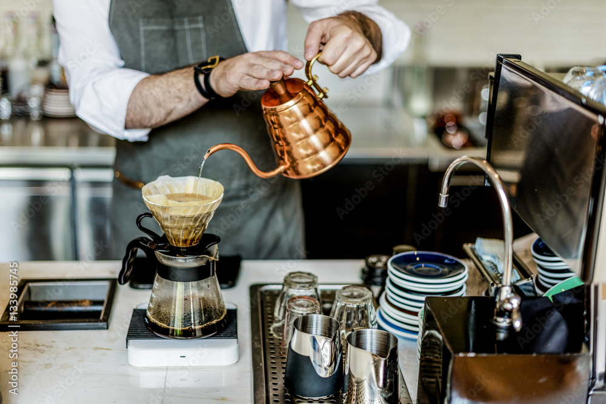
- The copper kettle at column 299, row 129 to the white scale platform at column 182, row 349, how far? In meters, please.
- 0.36 m
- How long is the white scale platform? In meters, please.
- 0.16 m
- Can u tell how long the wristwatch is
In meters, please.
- 0.07 m
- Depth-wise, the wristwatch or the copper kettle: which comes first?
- the copper kettle
